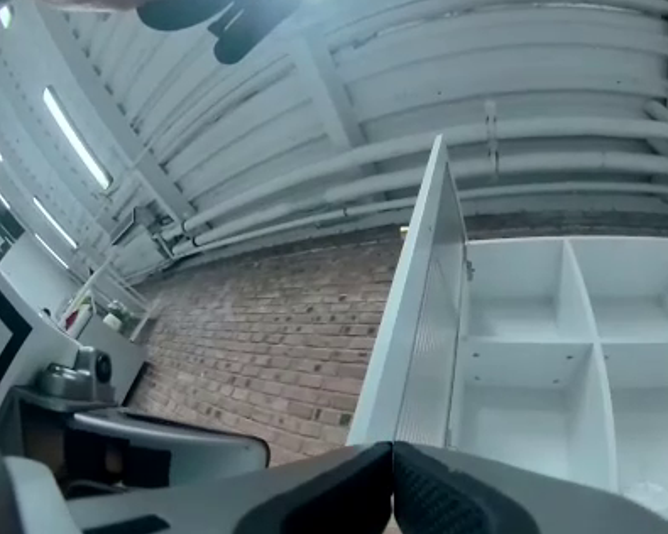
**Does the surface at x=163, y=271 fall at a range of less than 200 in from the camera?
A) Yes
B) No**
A

**Taking depth into account, what's the distance between the surface at x=433, y=239 and the surface at x=298, y=423?
A) 31.0 in
B) 20.3 in
C) 47.3 in**
A

**In this picture, how far from the camera is the surface at x=572, y=291?
A) 23.8 in
B) 16.8 in**
B

